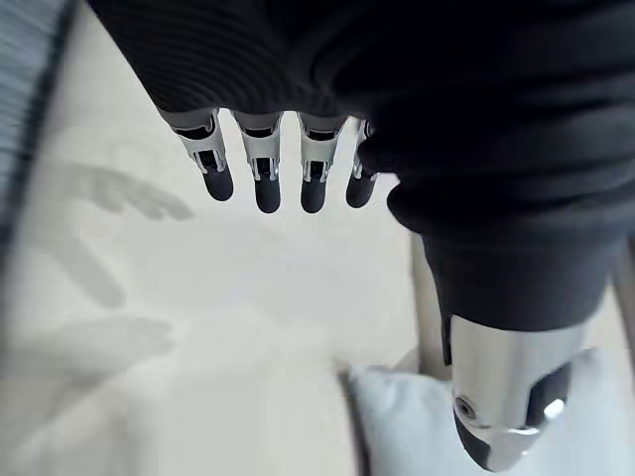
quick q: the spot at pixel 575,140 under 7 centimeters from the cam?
yes

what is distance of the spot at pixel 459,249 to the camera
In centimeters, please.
6.6

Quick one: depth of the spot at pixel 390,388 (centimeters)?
35.4

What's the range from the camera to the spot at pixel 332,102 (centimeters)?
7.8

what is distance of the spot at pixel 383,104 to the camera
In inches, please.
2.4

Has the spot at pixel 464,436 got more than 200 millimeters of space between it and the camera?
no

